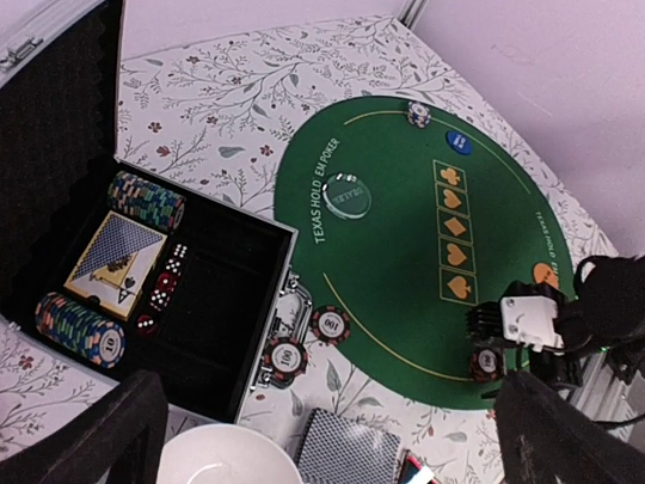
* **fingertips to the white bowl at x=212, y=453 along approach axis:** 8.7 centimeters
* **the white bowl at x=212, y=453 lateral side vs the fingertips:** Left
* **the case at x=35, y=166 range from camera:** 24.2 centimeters
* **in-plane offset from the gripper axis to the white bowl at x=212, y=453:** Left 9.2 centimeters and down 20.8 centimeters
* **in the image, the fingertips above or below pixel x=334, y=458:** Above
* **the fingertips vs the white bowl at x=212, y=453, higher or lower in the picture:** Higher
